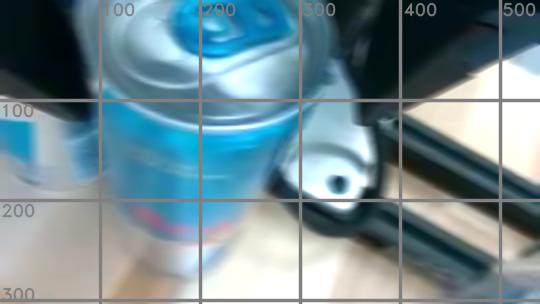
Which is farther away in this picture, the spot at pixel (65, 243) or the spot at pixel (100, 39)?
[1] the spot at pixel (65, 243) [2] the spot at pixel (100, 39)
[1] the spot at pixel (65, 243)

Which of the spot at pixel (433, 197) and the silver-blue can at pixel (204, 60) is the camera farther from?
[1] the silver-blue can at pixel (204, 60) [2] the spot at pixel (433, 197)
[2] the spot at pixel (433, 197)

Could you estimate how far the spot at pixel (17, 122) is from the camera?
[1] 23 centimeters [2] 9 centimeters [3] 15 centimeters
[3] 15 centimeters

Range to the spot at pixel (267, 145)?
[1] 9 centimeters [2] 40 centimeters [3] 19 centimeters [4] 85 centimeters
[1] 9 centimeters

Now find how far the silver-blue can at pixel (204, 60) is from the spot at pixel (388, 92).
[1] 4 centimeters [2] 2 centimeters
[1] 4 centimeters

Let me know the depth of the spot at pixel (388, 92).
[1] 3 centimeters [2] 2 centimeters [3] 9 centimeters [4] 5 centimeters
[3] 9 centimeters

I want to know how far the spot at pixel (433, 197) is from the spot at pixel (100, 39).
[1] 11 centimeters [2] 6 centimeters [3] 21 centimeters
[3] 21 centimeters

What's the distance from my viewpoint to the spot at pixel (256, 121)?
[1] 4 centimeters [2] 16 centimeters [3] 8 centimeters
[3] 8 centimeters

